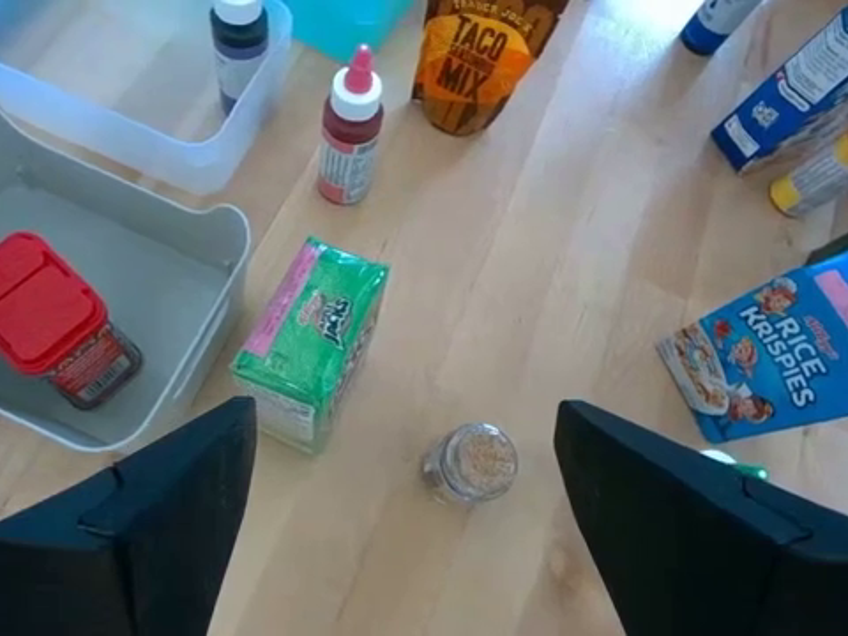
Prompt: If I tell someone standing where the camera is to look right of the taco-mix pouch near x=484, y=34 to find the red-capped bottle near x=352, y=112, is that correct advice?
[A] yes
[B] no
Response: [B]

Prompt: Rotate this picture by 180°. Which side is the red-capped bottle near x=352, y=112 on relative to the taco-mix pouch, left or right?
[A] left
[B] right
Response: [B]

